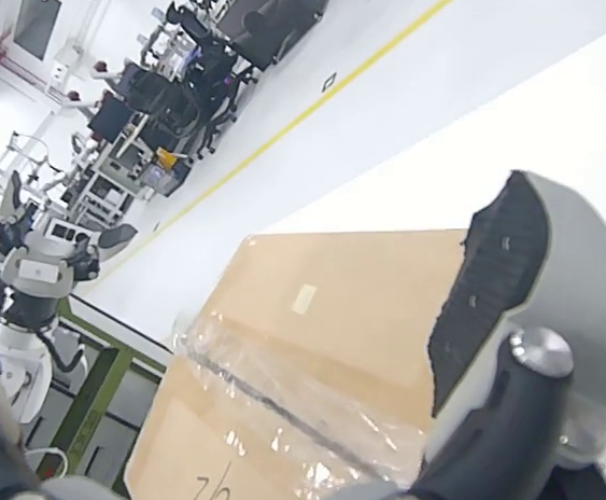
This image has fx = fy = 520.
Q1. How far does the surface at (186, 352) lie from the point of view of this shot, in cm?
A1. That's 45.9cm.

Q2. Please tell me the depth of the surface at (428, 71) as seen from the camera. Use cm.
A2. 215.1cm.

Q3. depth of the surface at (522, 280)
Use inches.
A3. Around 3.3in.

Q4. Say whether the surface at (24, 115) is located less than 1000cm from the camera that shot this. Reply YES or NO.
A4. YES.

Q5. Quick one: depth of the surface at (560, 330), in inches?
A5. That's 3.1in.

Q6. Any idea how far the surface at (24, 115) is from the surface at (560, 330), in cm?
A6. I'd say 630.2cm.

